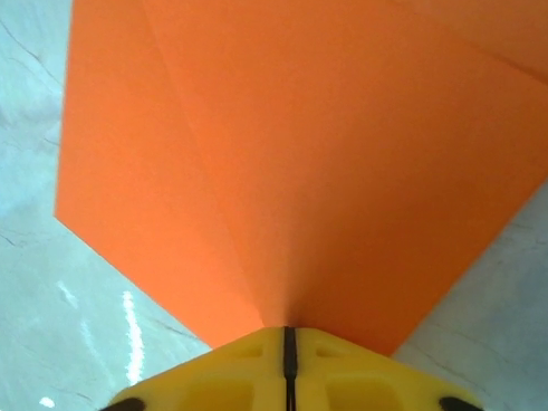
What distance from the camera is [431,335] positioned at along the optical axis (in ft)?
0.271

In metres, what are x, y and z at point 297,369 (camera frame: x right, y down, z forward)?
(0.004, 0.027, 0.074)

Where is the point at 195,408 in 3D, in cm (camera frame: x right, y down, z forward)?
(-1.3, 3.3, 7.3)

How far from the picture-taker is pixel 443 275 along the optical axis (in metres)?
0.070

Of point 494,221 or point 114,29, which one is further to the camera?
point 114,29

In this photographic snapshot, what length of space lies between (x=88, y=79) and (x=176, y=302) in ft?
0.191

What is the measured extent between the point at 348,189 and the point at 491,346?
3.9 cm

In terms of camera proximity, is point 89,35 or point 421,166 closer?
point 421,166

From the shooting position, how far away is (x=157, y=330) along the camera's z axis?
5.09 inches

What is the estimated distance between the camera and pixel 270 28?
6.8cm

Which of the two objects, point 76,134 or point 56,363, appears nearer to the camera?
point 76,134

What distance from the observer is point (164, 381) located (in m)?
0.071

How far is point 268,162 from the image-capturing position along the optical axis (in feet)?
0.254

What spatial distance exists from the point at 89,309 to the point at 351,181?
0.111m

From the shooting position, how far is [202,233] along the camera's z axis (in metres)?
0.096

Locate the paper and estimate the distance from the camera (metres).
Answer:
(311, 140), 0.071 metres

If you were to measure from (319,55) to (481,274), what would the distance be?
1.76 inches

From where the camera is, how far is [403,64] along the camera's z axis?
0.059 metres
